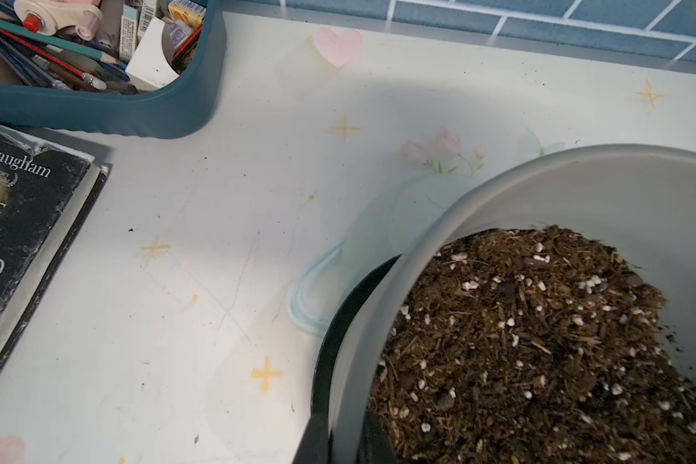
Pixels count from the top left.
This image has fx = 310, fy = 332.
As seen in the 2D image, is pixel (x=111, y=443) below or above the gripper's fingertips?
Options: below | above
below
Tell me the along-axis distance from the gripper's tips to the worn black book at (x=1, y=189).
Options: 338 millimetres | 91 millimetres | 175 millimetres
175 millimetres
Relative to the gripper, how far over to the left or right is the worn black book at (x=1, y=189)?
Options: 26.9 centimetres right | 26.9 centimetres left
26.9 centimetres left
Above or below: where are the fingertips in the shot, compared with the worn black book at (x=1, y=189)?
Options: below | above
below
